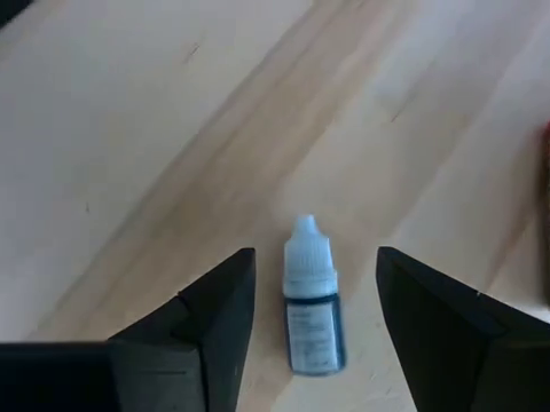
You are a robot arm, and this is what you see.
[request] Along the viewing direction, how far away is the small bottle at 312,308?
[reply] 10.9 cm, roughly.
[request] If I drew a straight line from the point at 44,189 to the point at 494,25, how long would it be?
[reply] About 18.0 cm, straight-line.
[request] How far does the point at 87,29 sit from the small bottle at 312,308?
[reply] approx 11.0 cm
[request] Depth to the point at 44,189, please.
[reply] Close to 11.2 cm.
